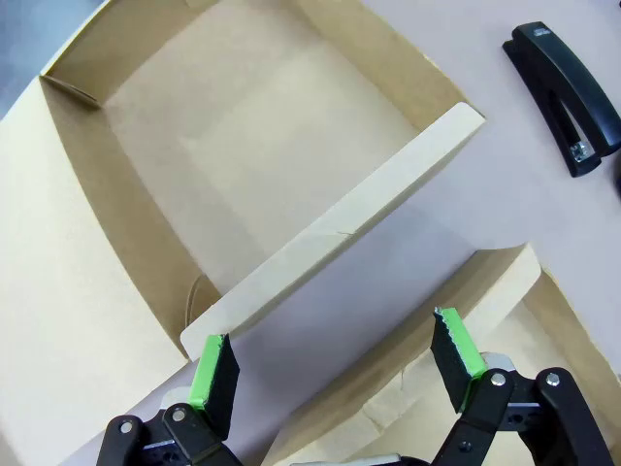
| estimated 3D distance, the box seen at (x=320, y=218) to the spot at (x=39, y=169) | 0.18 metres |
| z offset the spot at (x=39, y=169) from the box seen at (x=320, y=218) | 0.03 metres |
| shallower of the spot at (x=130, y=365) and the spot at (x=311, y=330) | the spot at (x=130, y=365) |
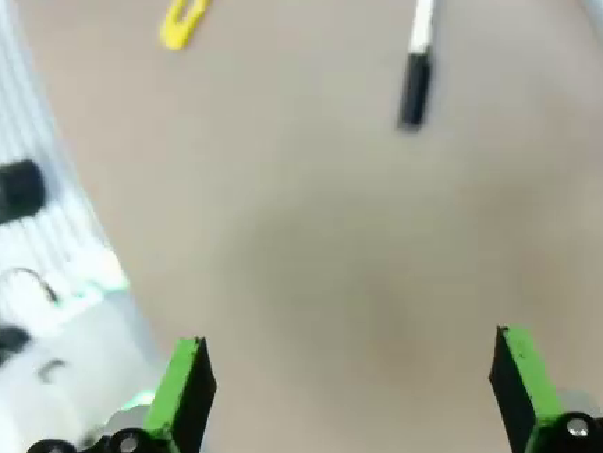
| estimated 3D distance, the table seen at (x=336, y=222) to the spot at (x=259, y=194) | 0.06 metres |
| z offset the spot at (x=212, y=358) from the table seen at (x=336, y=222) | 0.06 metres |
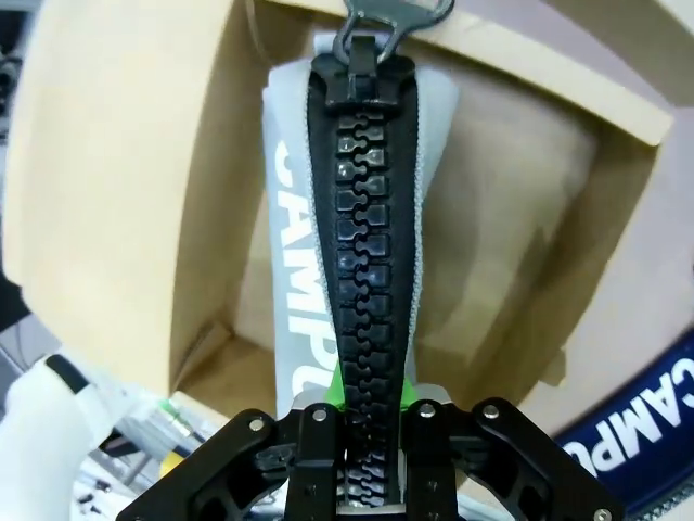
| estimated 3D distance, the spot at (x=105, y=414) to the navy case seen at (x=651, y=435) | 0.50 metres |
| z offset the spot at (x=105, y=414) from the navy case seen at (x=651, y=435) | 0.15 metres |
